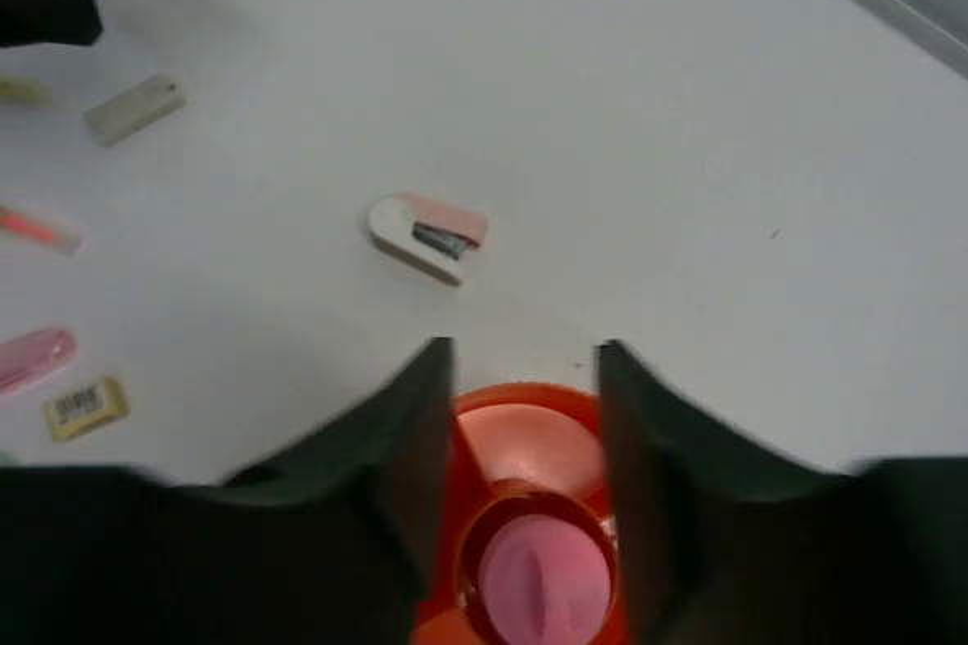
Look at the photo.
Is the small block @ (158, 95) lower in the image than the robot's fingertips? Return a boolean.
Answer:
false
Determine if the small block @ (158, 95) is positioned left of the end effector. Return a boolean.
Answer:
true
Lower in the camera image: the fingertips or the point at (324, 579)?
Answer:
the point at (324, 579)
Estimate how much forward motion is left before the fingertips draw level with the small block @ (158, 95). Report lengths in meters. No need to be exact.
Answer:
0.25 meters
